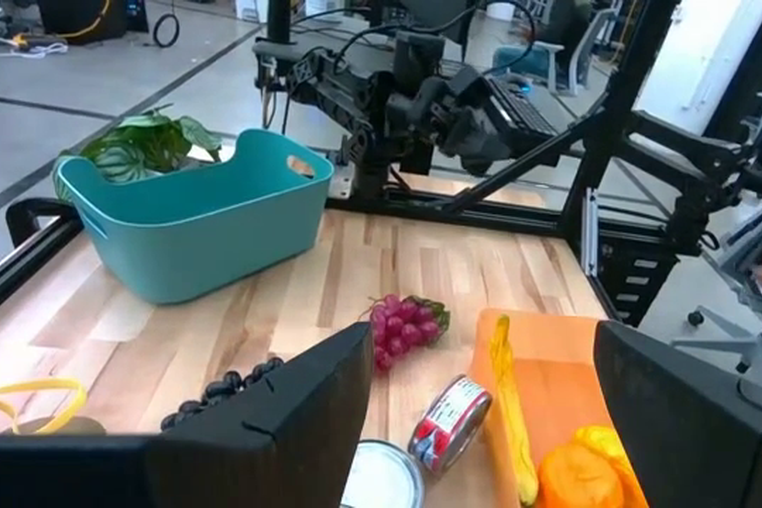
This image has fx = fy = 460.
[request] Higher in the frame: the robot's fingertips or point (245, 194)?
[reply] Point (245, 194)
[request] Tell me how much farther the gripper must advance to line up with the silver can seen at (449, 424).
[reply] Around 211 mm
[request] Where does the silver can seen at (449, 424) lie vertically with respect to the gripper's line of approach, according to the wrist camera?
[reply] Down: 202 mm
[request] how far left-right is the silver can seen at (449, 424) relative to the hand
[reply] Left: 8 mm
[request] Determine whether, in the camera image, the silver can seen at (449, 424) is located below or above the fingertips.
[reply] Below
